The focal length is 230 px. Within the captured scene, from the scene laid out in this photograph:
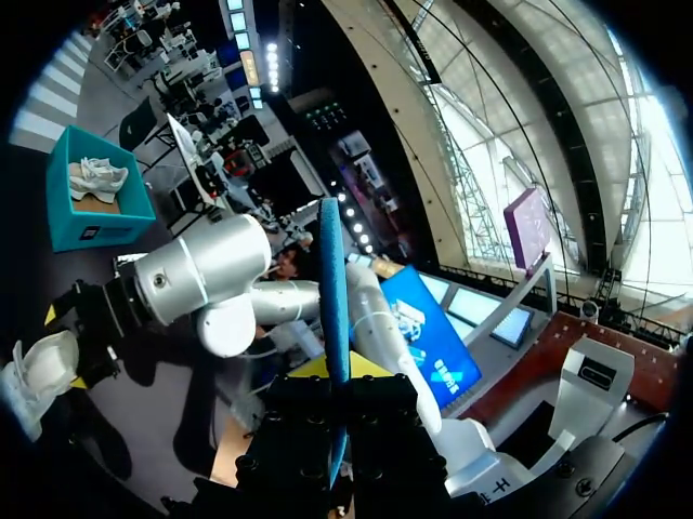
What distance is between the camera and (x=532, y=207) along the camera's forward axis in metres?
1.53

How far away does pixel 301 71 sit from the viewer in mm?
4617

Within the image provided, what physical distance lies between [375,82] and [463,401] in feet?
21.71

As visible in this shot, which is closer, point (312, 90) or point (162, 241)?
point (162, 241)

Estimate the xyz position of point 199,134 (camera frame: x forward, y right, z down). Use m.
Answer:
(2.308, -1.988, -1.795)

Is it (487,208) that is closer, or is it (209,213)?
(209,213)

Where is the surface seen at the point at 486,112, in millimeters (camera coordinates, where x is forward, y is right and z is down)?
(3660, 3296, -3525)

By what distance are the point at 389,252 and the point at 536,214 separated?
5.21 m

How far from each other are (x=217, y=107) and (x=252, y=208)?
2784 millimetres

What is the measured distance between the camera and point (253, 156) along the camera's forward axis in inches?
205.69

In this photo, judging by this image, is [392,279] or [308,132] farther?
[308,132]

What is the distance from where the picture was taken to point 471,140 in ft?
14.73

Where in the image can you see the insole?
(332, 270)

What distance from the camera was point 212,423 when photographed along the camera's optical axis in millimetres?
462

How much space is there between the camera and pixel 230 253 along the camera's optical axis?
0.26m

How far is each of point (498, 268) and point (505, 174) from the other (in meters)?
2.25

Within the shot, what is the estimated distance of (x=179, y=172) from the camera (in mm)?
2463

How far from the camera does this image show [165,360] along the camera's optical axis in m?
0.45
